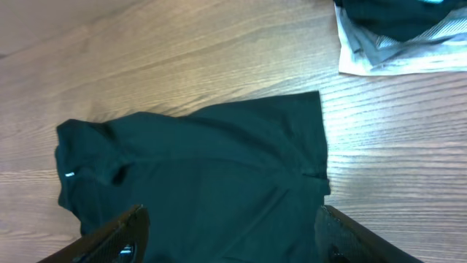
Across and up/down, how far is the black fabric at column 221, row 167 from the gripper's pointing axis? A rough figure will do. 0.02 m left, 0.16 m down
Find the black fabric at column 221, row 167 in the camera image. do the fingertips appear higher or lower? lower
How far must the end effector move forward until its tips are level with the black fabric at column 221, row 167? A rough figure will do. 0.28 m
